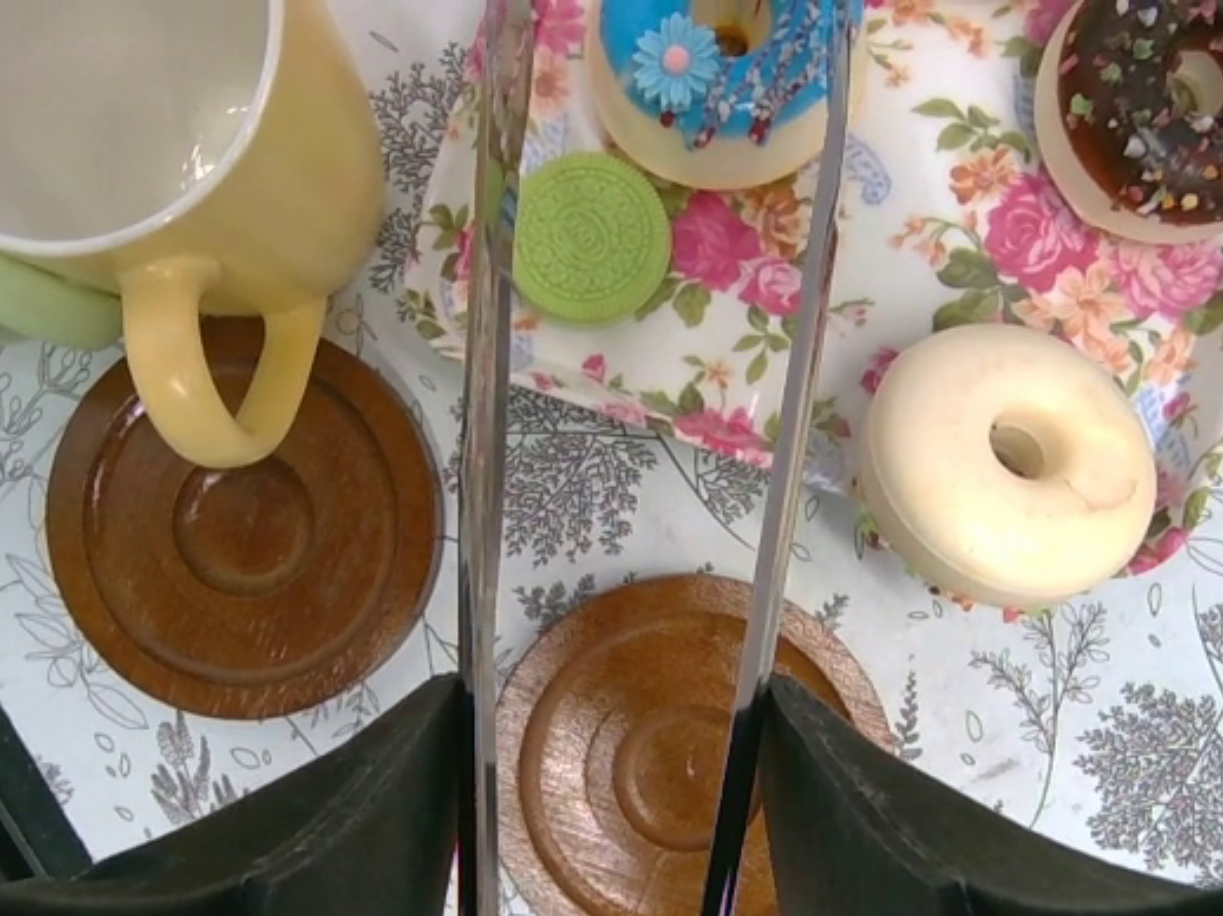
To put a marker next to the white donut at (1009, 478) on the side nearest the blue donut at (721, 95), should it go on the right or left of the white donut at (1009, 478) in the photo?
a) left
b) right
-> a) left
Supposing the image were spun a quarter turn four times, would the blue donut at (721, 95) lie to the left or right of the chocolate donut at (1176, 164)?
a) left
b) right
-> a) left
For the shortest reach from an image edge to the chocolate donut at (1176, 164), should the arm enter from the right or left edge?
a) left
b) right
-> b) right
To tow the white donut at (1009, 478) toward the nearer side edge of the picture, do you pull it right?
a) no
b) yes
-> b) yes
